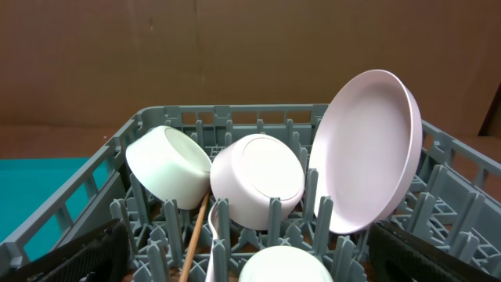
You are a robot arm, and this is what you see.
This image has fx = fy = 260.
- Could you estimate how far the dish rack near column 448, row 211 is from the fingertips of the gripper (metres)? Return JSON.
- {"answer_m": 0.372}
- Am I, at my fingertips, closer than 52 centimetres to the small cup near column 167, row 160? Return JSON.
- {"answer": true}
